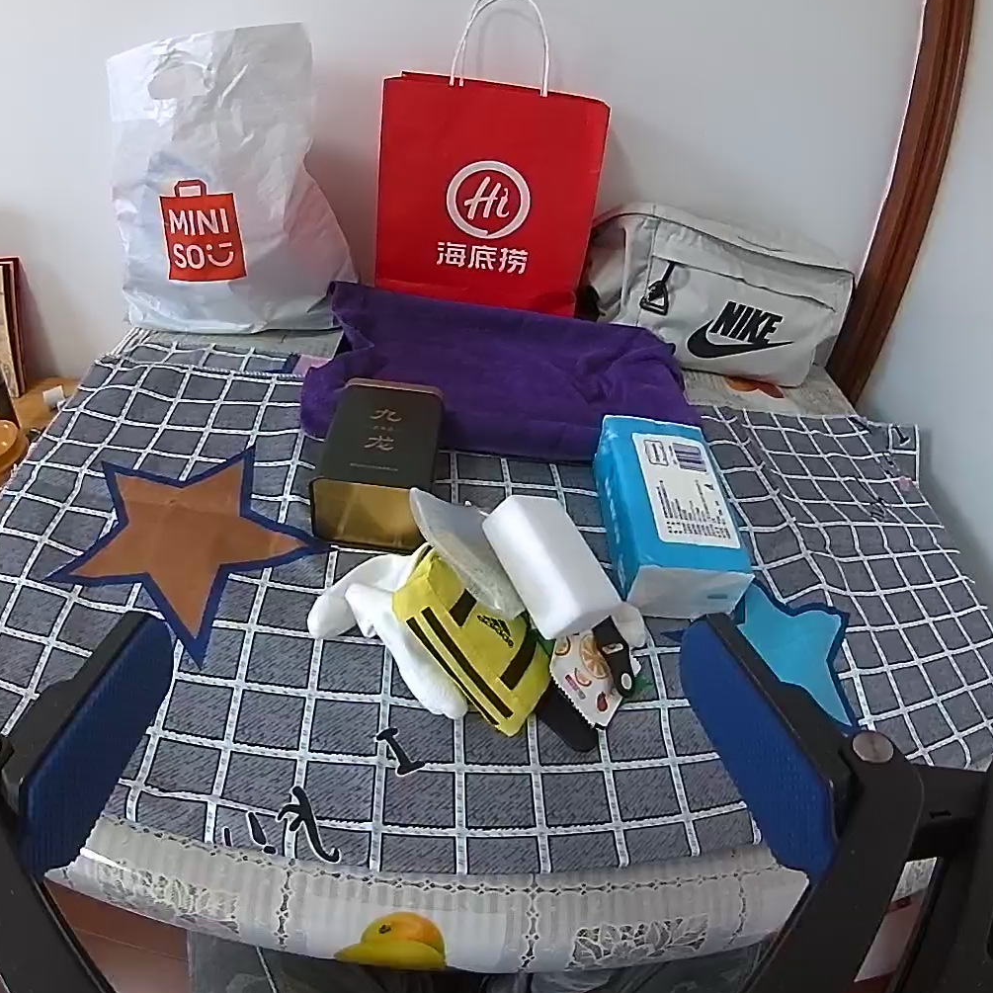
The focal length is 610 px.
### In the camera image, which way should you not move to go from the blue tissue pack toward the orange star, left or right?
right

### If objects are stored in an array ordered by image column, with index 0 at the left, which gets index 0: the blue tissue pack or the orange star?
the orange star

